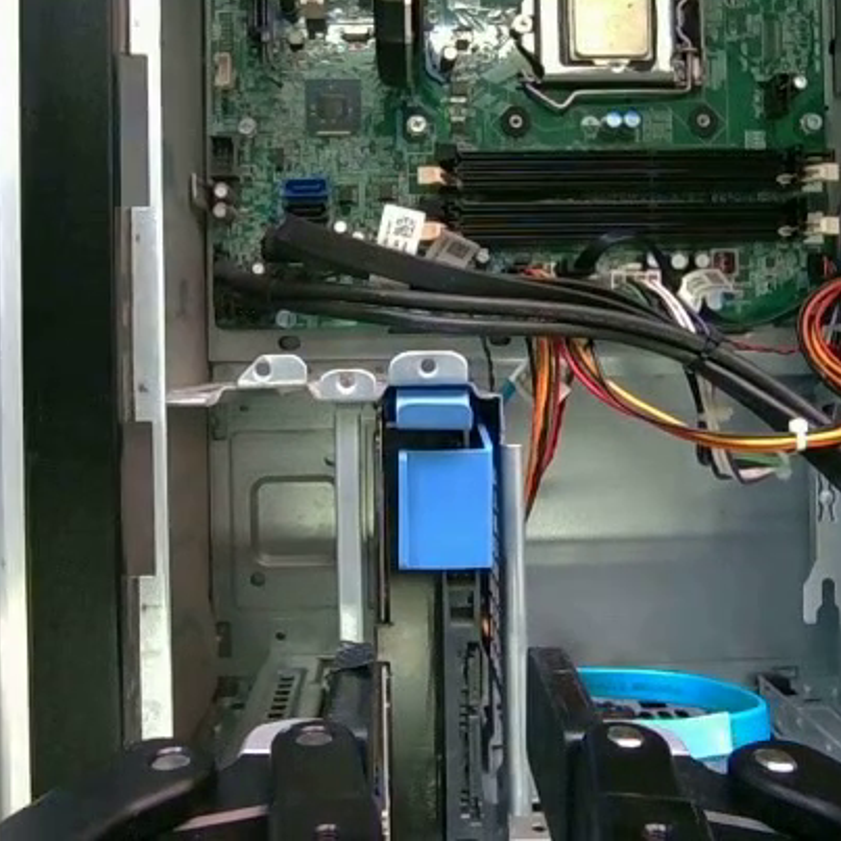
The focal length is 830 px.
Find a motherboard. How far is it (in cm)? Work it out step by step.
Location: (497, 53)
Opposite edges: (209, 79), (823, 79)
Size in pixels = 823 - 209 = 614 px
True size ≈ 24.4 cm
Depth = focal length · true size / size in pixels = 830 · 24.4 / 614 = 33.0 cm
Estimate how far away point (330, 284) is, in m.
0.264
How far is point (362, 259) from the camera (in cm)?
25.6
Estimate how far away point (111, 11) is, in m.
0.165
